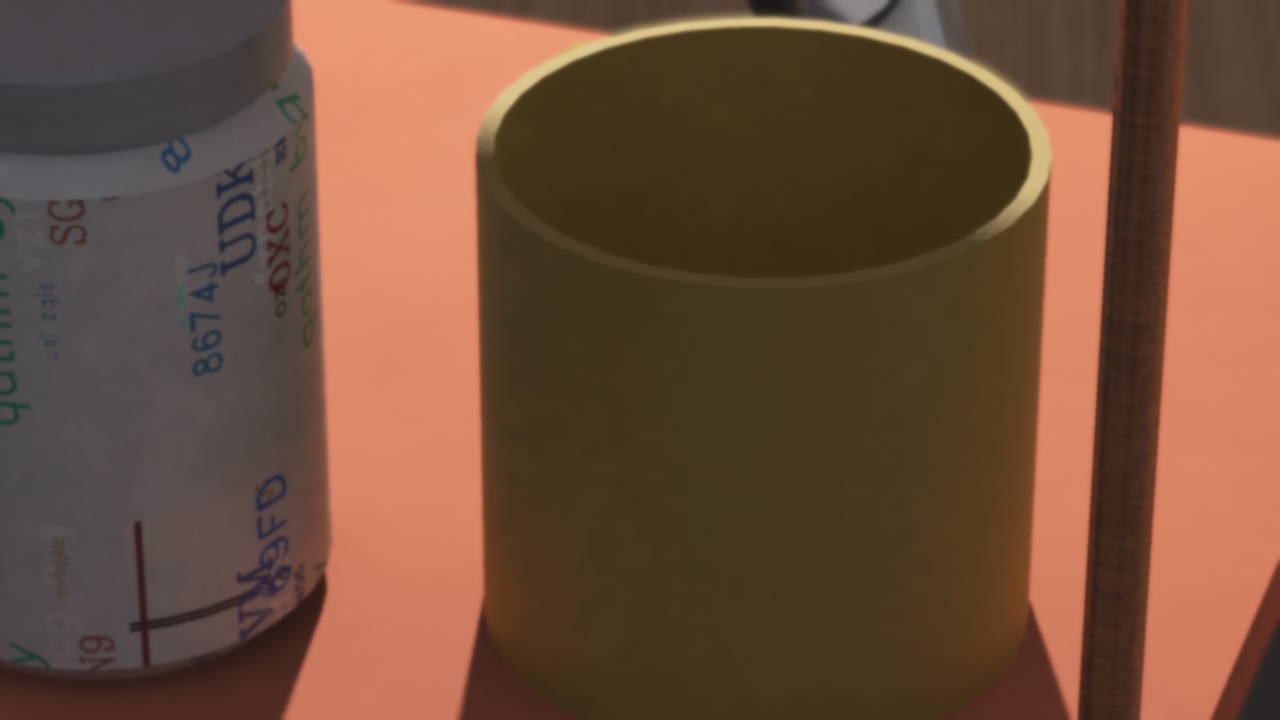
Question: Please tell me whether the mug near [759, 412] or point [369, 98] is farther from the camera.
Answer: point [369, 98]

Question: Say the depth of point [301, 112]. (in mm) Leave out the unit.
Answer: 734

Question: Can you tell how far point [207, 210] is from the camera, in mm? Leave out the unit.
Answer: 719

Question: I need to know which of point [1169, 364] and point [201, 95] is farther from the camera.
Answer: point [1169, 364]

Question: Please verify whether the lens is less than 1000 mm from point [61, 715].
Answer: yep

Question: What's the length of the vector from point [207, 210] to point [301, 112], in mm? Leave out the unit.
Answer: 26

